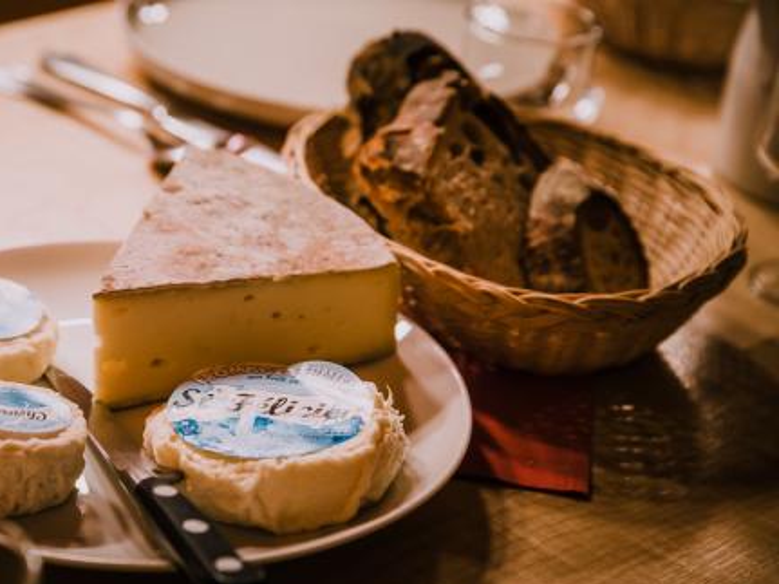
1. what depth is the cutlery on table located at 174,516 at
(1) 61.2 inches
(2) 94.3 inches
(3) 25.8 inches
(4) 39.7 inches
3
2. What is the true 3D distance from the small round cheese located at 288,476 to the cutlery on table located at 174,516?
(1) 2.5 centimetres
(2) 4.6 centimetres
2
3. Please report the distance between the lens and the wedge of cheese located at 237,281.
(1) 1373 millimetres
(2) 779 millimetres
2
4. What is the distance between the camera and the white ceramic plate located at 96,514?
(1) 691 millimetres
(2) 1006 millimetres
1
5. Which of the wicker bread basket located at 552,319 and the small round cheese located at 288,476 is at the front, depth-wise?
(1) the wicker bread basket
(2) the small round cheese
2
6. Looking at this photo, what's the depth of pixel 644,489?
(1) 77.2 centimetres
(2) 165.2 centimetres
1
